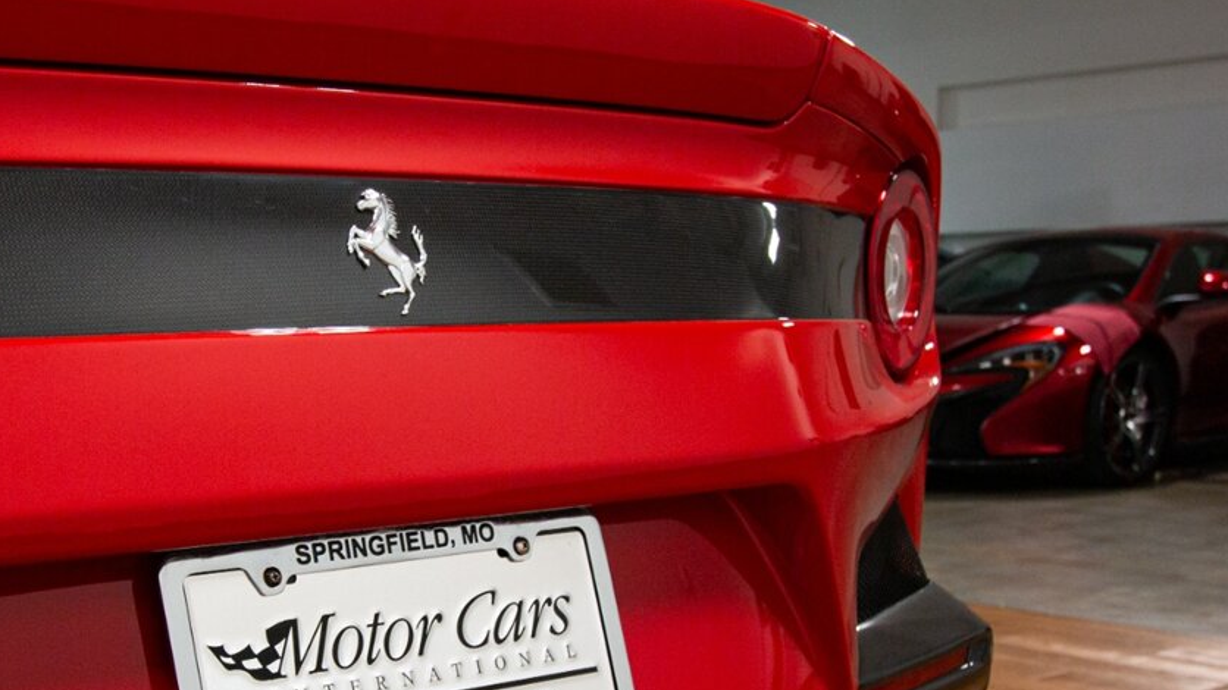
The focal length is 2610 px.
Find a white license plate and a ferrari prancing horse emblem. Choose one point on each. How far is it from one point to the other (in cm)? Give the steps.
White license plate: pixel (395, 674), depth: about 181.9 cm
Ferrari prancing horse emblem: pixel (388, 247), depth: about 182.3 cm
Difference across the image: about 29.7 cm
Depth difference = 182.3 - 181.9 = 0.4 cm
Distance = sqrt(difference across the image^2 + depth difference^2) = sqrt(29.7^2 + 0.4^2) = 29.7 cm
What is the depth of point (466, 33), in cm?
184.1
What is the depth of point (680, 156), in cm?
199.0
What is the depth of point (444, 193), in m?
1.85
